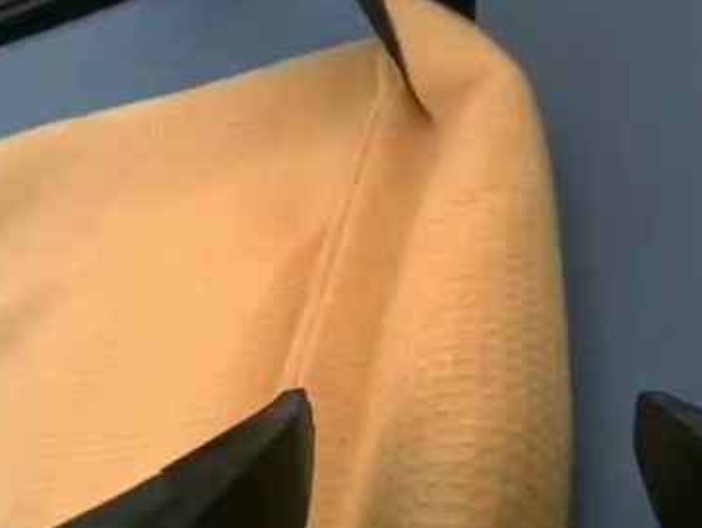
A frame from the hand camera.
(1) In the wrist camera's image, what's the vertical gap between the cloth near x=268, y=231 and the gripper's pointing direction?
Solution: You need 13 mm up.
(2) What direction, left or right, puts the gripper in line with the cloth near x=268, y=231?
Solution: The cloth near x=268, y=231? left.
(3) if the hand moves 80 mm straight ahead, does it still fall short of the cloth near x=268, y=231
Solution: yes
